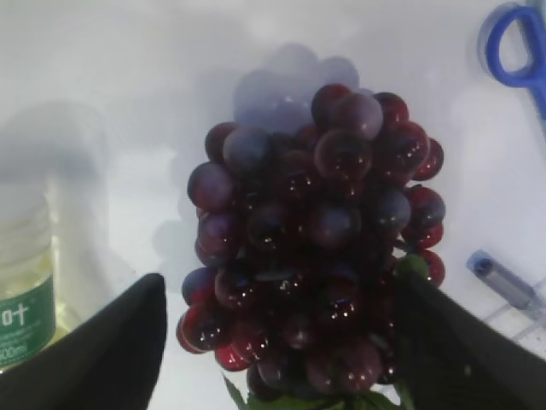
Q1. If the arm is centered on the bottle at (27, 294) and needs to be centered on the grape at (211, 187), does it move left or right in the camera view?
A1. right

Q2. Claim one: the grape at (211, 187) sits left of the bottle at (27, 294). Claim two: the grape at (211, 187) sits right of the bottle at (27, 294). Which claim is false, the second claim or the first claim?
A2. the first claim

